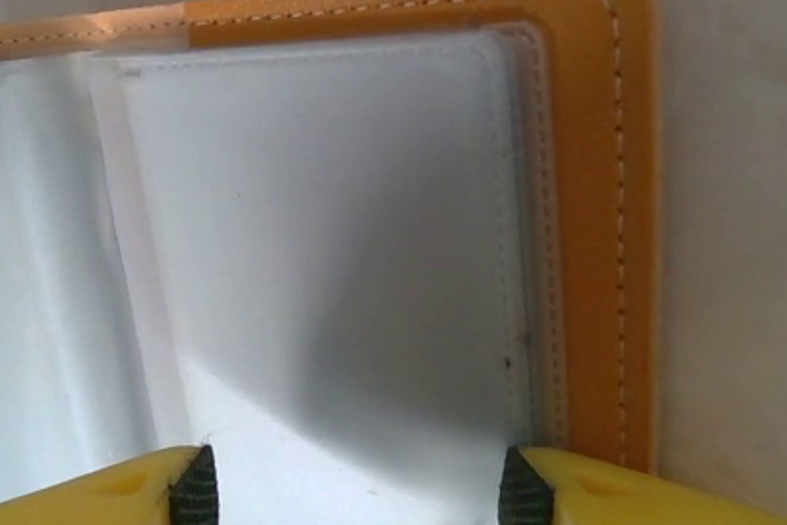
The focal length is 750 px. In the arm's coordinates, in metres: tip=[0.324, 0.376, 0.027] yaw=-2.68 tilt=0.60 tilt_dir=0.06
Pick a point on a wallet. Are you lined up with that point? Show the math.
Wallet: pixel (327, 234)
Where the gripper would land if lowered straight down: (388, 459)
Error right in the image ≈ -0.008 m
Error up in the image ≈ 0.031 m
Image right, in the arm's axes = (cos(yaw), sin(yaw)) = (cos(-2.68), sin(-2.68)) = (-0.895, -0.445)
Image up, in the arm's axes = (-sin(yaw), cos(yaw)) = (0.445, -0.895)
Move = error right × image right + error up × image up = -0.008 × (-0.895, -0.445) + 0.031 × (0.445, -0.895) = (0.021, -0.024) m
Goal = tip + move = (0.324, 0.376) + (0.021, -0.024) = (0.345, 0.352) m
Length of the move = √(0.021² + (-0.024)²) = 0.032 m
Lined up (within 0.02 m)? 0.032 ≥ 0.02, so no
